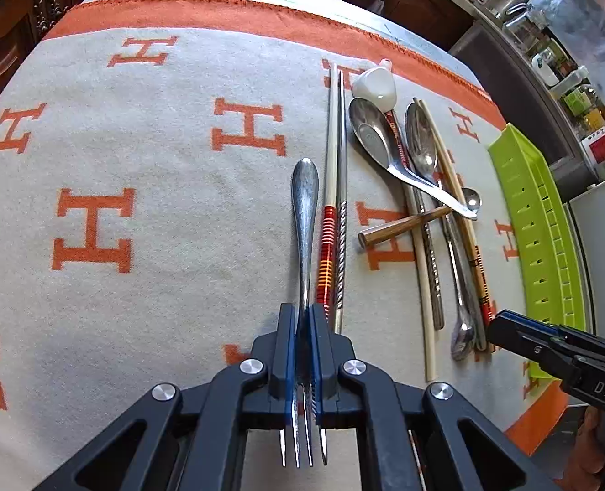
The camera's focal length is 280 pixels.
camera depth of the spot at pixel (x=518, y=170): 0.241 m
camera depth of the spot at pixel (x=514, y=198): 0.251 m
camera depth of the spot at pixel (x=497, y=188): 0.263 m
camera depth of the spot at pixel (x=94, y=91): 0.129 m
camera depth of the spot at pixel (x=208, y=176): 0.142 m
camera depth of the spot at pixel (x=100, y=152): 0.122 m
